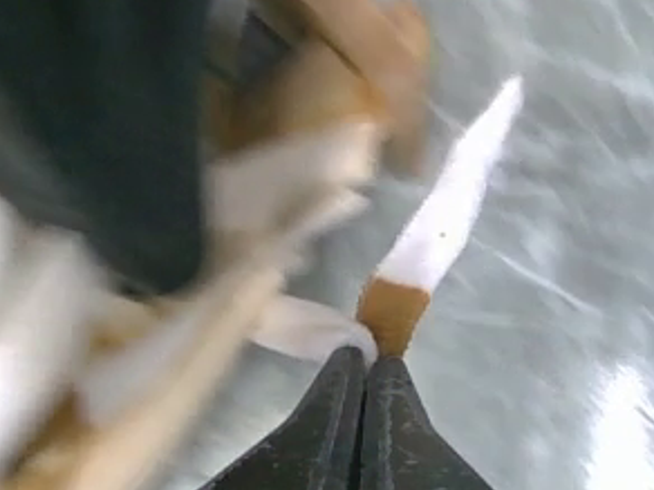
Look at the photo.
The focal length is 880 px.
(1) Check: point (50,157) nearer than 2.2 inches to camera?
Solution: No
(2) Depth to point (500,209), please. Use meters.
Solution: Approx. 0.27 meters
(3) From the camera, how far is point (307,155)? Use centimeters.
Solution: Approx. 18 centimeters
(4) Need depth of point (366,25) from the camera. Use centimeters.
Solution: Approx. 18 centimeters
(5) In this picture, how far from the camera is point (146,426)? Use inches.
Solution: Approx. 7 inches
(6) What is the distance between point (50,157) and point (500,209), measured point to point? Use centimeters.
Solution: Approx. 18 centimeters
